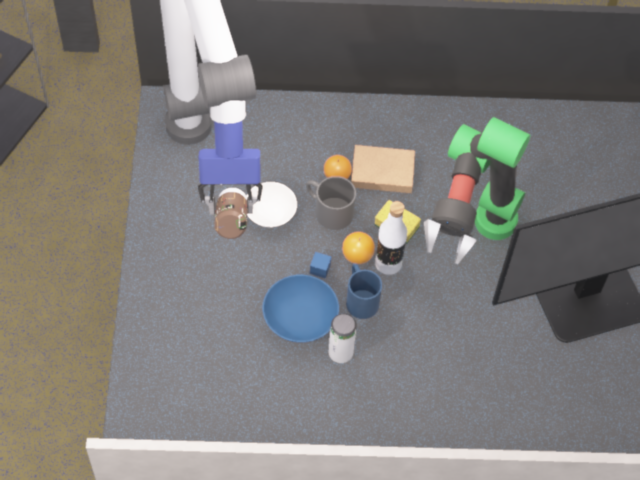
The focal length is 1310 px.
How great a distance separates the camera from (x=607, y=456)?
2584mm

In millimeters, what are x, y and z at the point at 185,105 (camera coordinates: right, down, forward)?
(-306, -306, 2994)

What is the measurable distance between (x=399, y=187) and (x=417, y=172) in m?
0.075

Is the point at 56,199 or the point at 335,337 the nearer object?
the point at 335,337

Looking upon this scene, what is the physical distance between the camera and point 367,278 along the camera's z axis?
285.6 cm

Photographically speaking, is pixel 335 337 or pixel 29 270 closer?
pixel 335 337

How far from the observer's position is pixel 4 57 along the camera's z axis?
12.020 feet

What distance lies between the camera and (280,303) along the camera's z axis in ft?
9.427

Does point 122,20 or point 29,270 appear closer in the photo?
point 29,270

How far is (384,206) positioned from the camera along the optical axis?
9.782ft

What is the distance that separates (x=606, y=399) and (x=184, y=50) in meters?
1.178

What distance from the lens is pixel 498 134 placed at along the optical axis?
2547 mm

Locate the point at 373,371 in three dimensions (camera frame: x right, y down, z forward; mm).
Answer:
(114, 281, 2806)

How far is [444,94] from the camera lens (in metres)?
3.273

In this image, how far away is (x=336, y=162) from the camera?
3011mm

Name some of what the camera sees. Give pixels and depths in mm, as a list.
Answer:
- bowl [273,205]: 3011 mm

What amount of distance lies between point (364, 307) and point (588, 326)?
0.494 m

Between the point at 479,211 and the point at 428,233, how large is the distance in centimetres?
44.2
